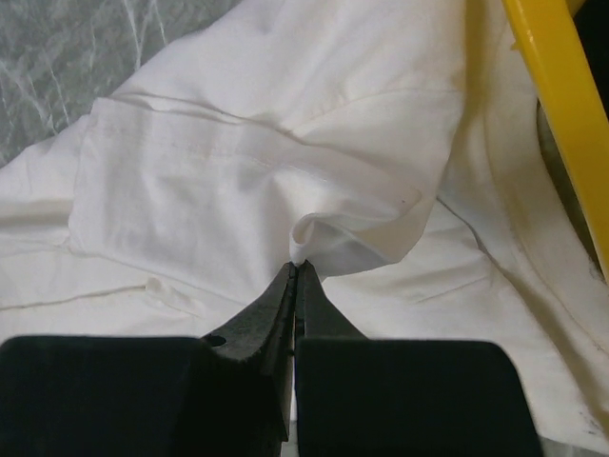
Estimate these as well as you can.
(1) What's the camera depth reading for the surface at (x=582, y=219)? Give it in m. Just the number.
Solution: 0.164
(2) What's the camera depth reading for the surface at (x=520, y=426)? Give it in m. Just the number.
Solution: 0.030
(3) What's the camera depth reading for the surface at (x=55, y=164)? Give it in m. Just the number.
Solution: 0.250
(4) What's the camera depth reading for the surface at (x=49, y=127)? Give it in m. Just the number.
Solution: 0.265
(5) What's the camera depth reading for the surface at (x=284, y=303)? Give it in m. Just the number.
Solution: 0.102
